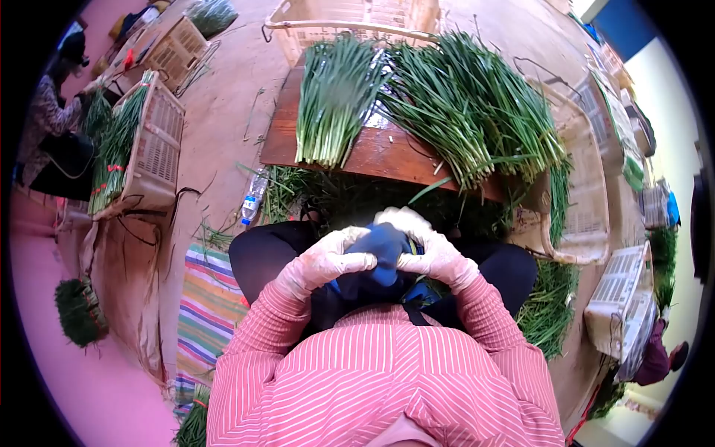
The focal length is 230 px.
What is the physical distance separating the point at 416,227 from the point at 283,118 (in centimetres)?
43.1

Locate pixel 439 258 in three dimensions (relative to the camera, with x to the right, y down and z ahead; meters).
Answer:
(0.116, 0.046, 0.319)

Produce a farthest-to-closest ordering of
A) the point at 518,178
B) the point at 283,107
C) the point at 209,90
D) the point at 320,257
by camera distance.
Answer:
1. the point at 209,90
2. the point at 283,107
3. the point at 518,178
4. the point at 320,257

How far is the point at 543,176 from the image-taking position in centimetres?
46.1

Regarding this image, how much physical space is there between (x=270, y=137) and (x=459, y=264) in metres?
0.51

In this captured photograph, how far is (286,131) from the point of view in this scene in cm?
51.1

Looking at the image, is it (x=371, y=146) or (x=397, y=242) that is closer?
(x=397, y=242)

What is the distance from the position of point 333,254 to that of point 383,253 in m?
0.07

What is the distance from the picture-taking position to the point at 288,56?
2.468 ft

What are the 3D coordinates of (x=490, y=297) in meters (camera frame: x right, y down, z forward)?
(0.202, 0.111, 0.302)

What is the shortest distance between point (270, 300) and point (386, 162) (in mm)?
369

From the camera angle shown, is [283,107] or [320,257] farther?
[283,107]

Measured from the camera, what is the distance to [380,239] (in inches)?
11.64

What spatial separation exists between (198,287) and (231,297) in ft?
0.60

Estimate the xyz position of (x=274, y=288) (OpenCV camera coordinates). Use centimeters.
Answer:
(-11.8, 8.6, 29.3)

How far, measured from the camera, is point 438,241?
33.4cm

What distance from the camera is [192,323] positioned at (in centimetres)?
79.6

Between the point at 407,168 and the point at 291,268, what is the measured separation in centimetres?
33.4

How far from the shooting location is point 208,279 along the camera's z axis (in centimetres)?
79.2

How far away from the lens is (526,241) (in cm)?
58.9

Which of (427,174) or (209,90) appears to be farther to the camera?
(209,90)

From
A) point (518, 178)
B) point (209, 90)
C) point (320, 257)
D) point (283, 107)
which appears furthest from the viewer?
point (209, 90)

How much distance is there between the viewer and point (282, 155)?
0.50 meters
